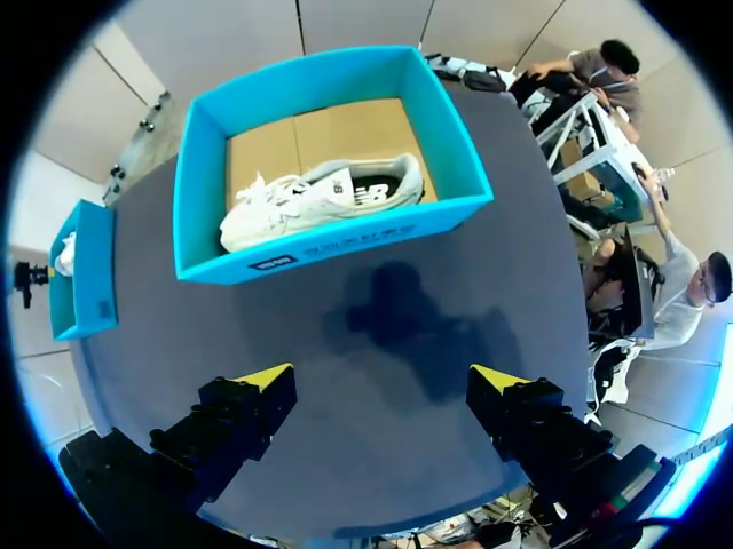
### If you measured from the camera, would pixel 550,178 or pixel 191,165 be closer?
That would be pixel 191,165.

### Can you tell me whether pixel 578,283 or pixel 339,370 is closer to the camera?
Closer: pixel 339,370

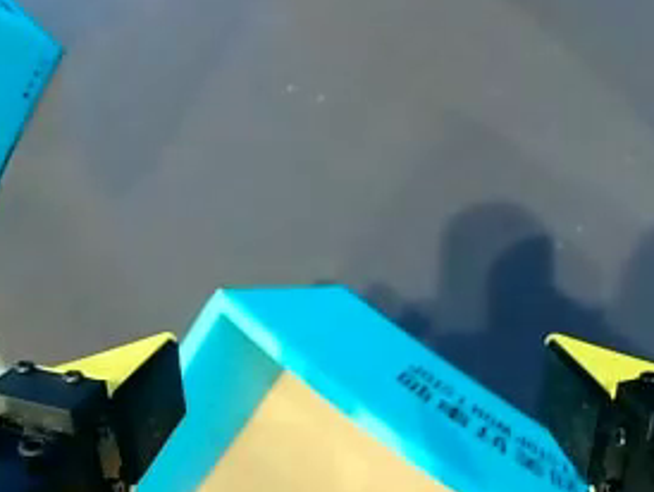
### If you measured from the camera, would pixel 173,204 or pixel 404,173 be closer?
That would be pixel 404,173.

### Can you tell me whether pixel 490,37 or pixel 244,345 is closer to the camera?
Closer: pixel 244,345

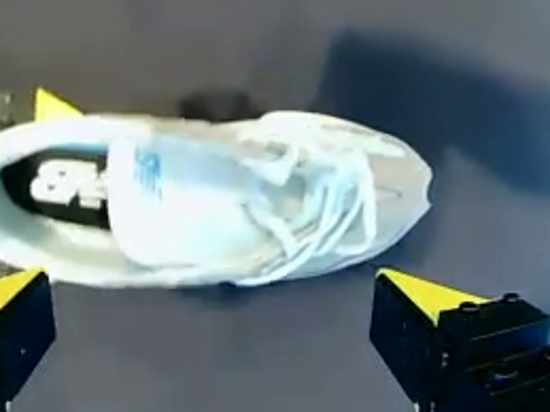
### If you measured from the camera, would pixel 183,275 or pixel 463,330 be closer?
That would be pixel 463,330.

### Can you tell me whether pixel 190,11 or pixel 253,406 is closer to the camera?
Closer: pixel 190,11

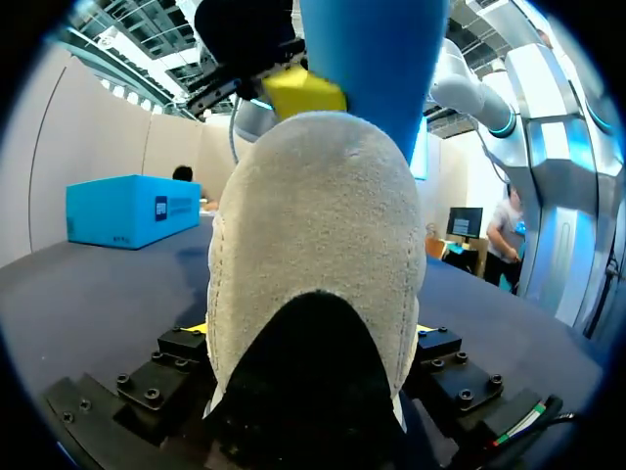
### If you measured from the camera, would pixel 463,153 or pixel 282,266 be closer?
That would be pixel 282,266.

### Can you tell me whether pixel 428,232 or pixel 205,291 is closer to the camera?
Closer: pixel 205,291

